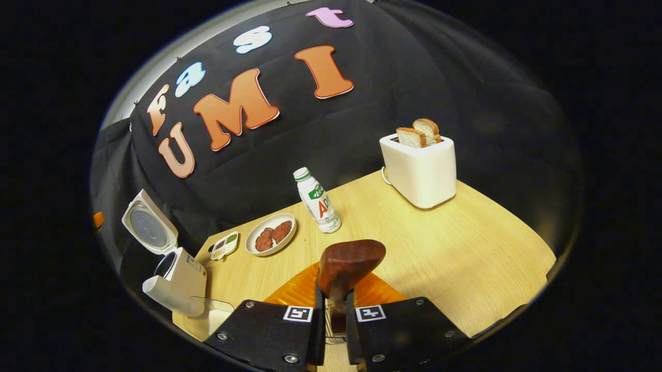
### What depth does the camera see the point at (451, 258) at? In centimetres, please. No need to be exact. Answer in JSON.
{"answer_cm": 21}

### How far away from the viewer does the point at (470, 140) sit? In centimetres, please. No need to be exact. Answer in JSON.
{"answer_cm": 54}

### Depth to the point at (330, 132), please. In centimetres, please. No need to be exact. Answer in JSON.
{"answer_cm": 61}

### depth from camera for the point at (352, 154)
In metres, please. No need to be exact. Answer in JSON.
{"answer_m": 0.66}

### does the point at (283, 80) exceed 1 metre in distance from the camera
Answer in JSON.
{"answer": false}

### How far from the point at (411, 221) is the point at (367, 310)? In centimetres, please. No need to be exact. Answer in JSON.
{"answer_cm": 32}

